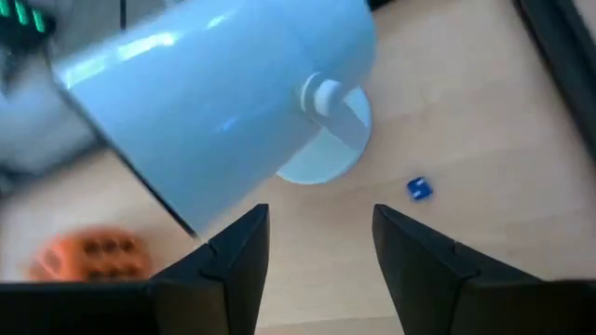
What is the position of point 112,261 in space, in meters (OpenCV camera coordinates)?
(-0.189, 0.098, 0.308)

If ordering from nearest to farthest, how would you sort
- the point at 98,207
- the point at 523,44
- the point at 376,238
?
1. the point at 376,238
2. the point at 523,44
3. the point at 98,207

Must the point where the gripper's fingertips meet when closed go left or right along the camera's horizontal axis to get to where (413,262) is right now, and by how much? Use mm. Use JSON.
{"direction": "right", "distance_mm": 19}

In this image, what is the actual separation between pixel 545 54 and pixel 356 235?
0.571ft

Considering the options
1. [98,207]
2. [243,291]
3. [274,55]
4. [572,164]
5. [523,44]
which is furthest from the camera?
[98,207]

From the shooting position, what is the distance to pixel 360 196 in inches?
9.36

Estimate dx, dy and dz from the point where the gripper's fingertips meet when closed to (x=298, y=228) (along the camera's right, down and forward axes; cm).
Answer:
(-0.9, 3.4, 14.9)

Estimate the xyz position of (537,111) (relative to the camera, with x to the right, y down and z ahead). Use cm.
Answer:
(15.5, -3.5, 19.3)

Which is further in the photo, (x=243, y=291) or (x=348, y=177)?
(x=348, y=177)

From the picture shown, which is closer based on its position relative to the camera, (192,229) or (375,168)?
(192,229)

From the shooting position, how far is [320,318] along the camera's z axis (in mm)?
234

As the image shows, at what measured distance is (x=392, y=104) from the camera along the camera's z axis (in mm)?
240

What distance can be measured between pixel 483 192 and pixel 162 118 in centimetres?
19.6

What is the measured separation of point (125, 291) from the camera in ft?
0.117

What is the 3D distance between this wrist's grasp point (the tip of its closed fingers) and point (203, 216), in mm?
60

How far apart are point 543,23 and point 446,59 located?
58 mm

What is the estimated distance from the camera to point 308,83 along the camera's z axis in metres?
0.138

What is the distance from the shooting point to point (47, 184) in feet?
1.618

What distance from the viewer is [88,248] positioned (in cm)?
29.6

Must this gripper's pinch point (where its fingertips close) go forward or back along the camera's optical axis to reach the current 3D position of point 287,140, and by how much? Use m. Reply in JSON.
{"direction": "forward", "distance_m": 0.040}

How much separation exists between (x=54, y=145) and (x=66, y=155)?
1.89 inches

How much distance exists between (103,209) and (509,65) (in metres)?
0.467

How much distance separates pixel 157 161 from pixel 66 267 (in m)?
0.246

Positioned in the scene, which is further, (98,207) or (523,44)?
(98,207)

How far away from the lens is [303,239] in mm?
255

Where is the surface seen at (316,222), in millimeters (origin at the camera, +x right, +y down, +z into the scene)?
(16, 47, 252)

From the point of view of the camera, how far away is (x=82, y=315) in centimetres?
3.7
